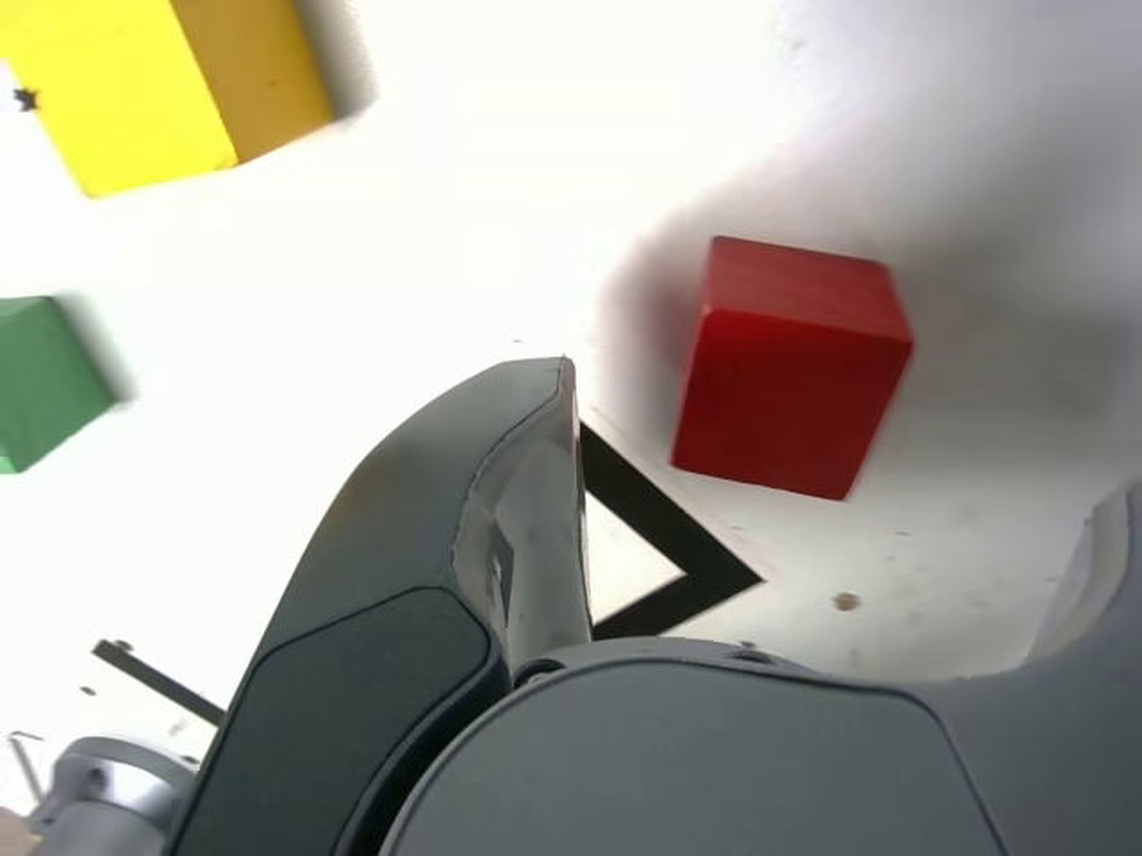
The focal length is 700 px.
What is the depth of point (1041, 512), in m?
0.188
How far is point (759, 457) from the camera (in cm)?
14.9
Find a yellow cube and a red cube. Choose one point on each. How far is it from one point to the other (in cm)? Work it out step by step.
Yellow cube: pixel (170, 81), depth ≈ 12.6 cm
Red cube: pixel (794, 366), depth ≈ 13.5 cm
Gap in the image plane ≈ 12.8 cm
Depth gap = 13.5 - 12.6 = 0.9 cm
Straight-line distance = sqrt(gap in the image plane^2 + depth gap^2) = sqrt(12.8^2 + 0.9^2) = 12.8 cm
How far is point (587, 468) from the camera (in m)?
0.211
